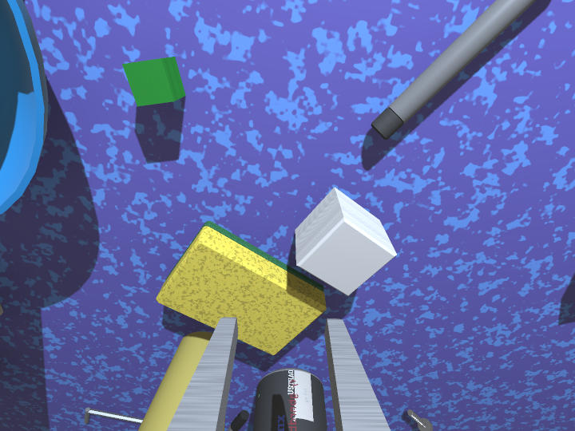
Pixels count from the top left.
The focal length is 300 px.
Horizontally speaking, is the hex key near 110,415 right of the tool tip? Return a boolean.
false
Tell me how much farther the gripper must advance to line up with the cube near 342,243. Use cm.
~5.0 centimetres
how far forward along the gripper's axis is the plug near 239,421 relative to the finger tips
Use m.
~0.075 metres
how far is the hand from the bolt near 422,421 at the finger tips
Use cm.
~30.1 centimetres
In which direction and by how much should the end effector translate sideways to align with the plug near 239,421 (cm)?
left by 4.9 centimetres
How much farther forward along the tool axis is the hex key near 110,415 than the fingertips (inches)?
~3.2 inches
